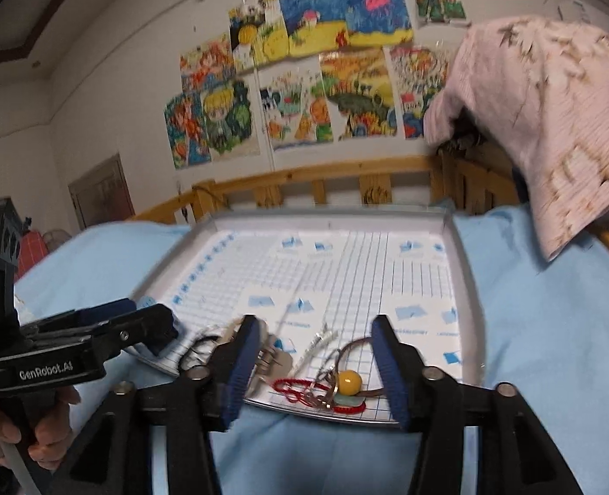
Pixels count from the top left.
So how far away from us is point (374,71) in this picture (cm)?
83 cm
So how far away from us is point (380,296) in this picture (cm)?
24 cm
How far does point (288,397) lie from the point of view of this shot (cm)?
17 cm
